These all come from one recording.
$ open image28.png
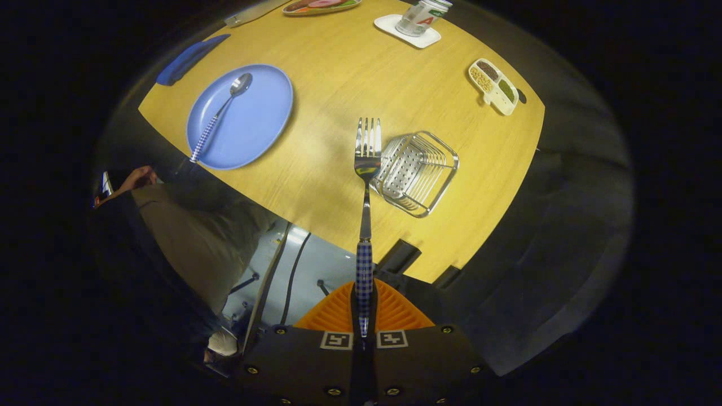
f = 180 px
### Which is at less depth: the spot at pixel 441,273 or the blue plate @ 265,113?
the blue plate @ 265,113

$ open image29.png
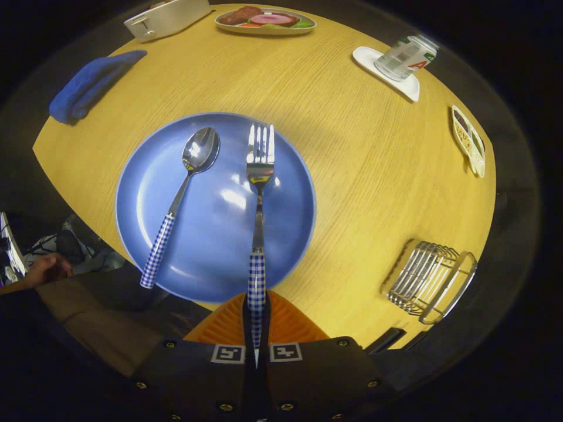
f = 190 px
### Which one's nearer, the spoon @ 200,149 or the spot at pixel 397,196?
the spoon @ 200,149

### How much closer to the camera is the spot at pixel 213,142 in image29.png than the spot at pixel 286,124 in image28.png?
6.6 cm

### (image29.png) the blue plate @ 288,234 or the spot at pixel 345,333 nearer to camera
the blue plate @ 288,234

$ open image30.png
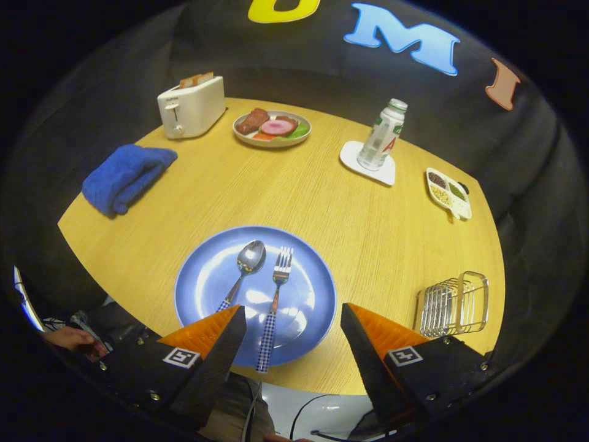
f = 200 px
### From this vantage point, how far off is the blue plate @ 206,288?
about 22.3 cm

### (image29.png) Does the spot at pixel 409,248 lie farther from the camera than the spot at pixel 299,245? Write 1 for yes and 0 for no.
1

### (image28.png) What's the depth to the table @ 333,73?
about 21.5 cm

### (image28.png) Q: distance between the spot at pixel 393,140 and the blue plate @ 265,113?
about 21.0 cm

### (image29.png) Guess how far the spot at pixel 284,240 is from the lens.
about 18.6 cm

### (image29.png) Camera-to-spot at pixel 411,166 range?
about 21.5 cm

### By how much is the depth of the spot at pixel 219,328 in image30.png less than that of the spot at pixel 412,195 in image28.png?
21.1 cm

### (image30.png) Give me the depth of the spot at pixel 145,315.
about 19.0 cm

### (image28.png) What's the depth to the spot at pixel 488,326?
about 44.7 cm

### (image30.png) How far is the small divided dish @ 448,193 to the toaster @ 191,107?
about 67.7 cm

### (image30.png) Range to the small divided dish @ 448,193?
about 42.0 cm

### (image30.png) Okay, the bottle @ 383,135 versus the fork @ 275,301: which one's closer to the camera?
the fork

